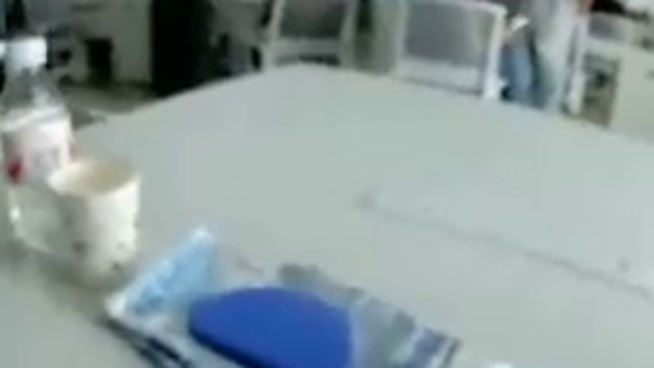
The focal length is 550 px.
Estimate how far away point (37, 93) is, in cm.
38.5
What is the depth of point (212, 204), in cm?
52.3
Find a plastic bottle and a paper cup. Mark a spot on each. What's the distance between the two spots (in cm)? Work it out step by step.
Plastic bottle: at (34, 119), depth ≈ 38.5 cm
Paper cup: at (114, 248), depth ≈ 38.1 cm
Offset across the image ≈ 12.1 cm
Depth offset = 38.5 - 38.1 = 0.4 cm
Total distance = sqrt(offset across the image^2 + depth offset^2) = sqrt(12.1^2 + 0.4^2) = 12.1 cm
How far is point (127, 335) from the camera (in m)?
0.349
